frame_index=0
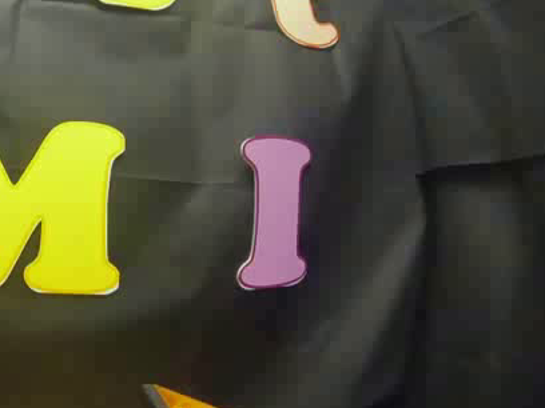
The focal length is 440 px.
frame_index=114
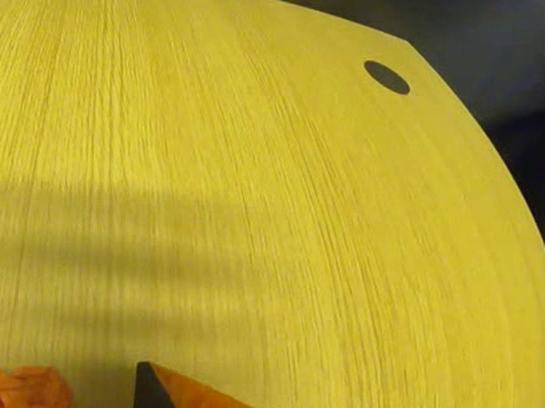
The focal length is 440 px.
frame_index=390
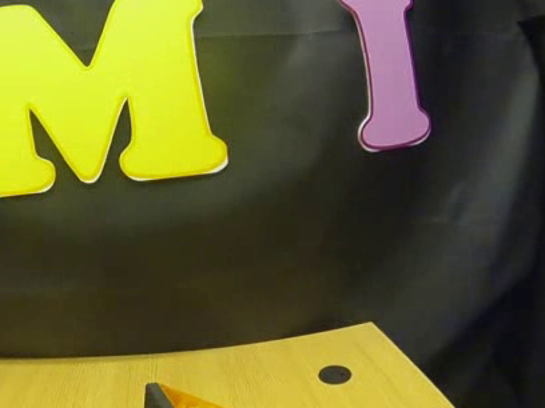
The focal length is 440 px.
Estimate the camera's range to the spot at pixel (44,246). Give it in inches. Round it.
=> about 22 inches
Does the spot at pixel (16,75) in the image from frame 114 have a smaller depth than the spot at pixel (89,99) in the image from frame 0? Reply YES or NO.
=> YES
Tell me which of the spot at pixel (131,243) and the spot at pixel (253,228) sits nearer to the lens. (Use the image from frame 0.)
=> the spot at pixel (131,243)
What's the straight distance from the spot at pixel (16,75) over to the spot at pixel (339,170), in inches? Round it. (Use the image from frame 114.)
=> about 9 inches
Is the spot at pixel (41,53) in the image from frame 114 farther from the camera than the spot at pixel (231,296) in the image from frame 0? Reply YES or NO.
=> NO
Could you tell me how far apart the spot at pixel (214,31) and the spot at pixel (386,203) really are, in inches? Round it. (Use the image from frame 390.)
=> about 17 inches
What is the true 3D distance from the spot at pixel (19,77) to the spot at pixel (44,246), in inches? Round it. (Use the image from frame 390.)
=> about 12 inches
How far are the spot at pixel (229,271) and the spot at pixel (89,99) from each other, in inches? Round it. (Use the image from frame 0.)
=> about 17 inches
